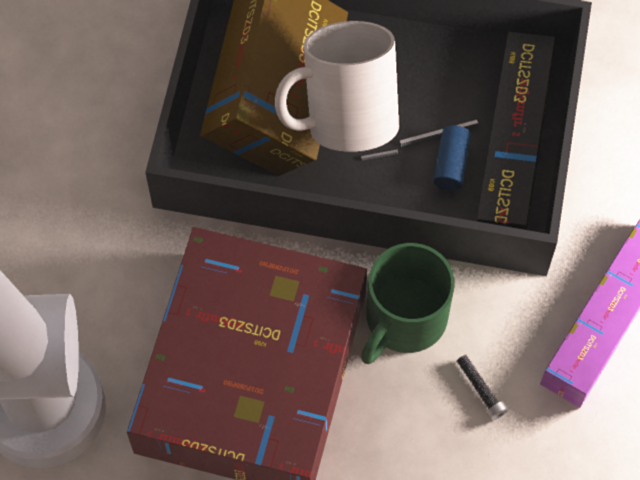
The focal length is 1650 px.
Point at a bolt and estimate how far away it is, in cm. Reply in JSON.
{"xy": [482, 388], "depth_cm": 148.7}
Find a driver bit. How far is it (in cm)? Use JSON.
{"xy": [434, 134], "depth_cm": 160.0}
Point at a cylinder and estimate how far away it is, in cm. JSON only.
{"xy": [452, 158], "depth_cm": 156.4}
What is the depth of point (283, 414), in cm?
142.4
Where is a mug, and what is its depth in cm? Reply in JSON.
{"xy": [408, 295], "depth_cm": 153.5}
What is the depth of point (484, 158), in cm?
159.6
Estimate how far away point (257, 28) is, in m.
1.53
